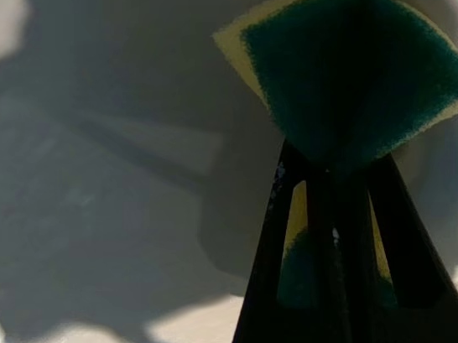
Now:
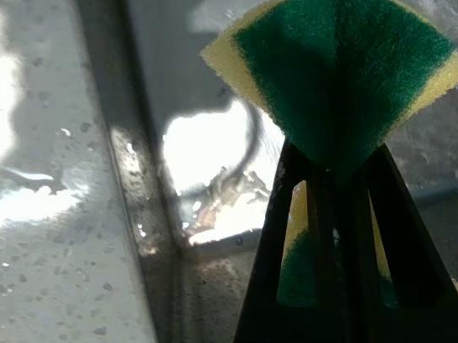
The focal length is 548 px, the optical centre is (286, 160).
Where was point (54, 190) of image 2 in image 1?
out of view
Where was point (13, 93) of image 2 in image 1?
out of view
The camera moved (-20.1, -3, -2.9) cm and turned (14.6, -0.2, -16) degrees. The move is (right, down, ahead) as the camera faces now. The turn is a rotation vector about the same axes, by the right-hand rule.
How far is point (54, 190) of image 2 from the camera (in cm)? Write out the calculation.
Match in image 1: out of view, so can't triangulate
Estimated depth ≈ 21.4 cm
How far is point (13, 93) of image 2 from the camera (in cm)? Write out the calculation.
Match in image 1: out of view, so can't triangulate
Estimated depth ≈ 20.7 cm
